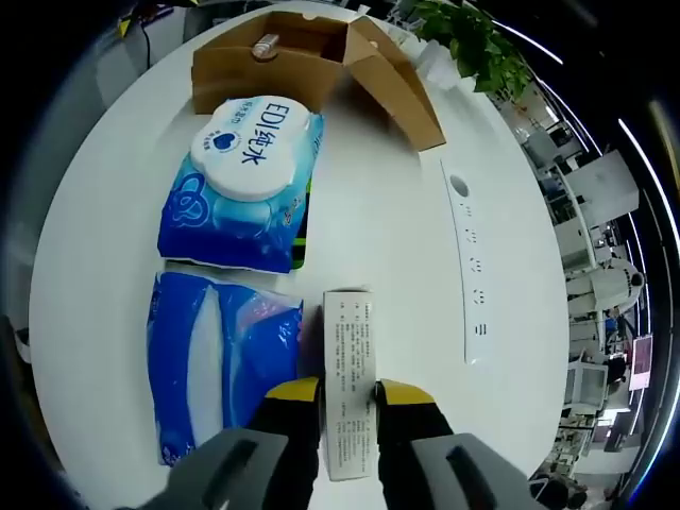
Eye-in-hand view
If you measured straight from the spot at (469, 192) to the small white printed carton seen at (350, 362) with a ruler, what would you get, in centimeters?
32.2 centimeters.
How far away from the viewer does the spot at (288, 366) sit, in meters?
0.114 meters.
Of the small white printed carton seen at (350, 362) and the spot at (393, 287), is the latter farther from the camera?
Yes.
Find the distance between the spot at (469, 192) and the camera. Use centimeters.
30.2 centimeters.
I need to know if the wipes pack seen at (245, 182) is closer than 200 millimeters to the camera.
Yes.
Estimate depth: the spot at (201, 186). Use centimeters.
10.0 centimeters.
